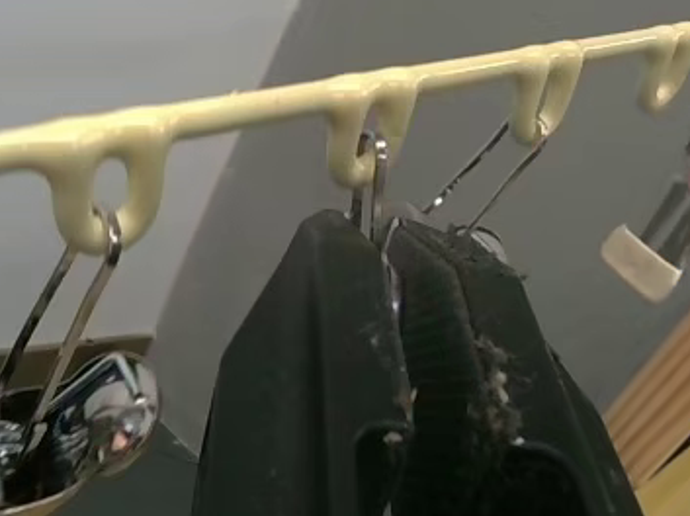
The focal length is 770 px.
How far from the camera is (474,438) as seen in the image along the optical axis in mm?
68

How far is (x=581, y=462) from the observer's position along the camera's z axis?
0.215ft

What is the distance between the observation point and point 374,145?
10.3cm

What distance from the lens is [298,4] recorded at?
92.4cm

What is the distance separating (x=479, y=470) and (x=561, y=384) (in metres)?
0.01

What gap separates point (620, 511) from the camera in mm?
66

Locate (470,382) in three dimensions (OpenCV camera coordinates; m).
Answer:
(0.011, 0.011, 0.070)

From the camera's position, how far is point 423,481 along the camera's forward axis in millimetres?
71

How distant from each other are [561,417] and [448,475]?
11 millimetres

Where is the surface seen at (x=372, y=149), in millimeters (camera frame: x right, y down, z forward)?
(3, -14, 102)

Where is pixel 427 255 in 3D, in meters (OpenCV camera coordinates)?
(0.009, 0.000, 0.085)

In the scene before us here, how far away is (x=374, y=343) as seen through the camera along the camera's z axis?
6.9cm

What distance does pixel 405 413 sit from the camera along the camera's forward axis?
65mm

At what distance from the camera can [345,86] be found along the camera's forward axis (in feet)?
0.31

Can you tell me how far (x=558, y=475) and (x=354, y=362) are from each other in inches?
0.74
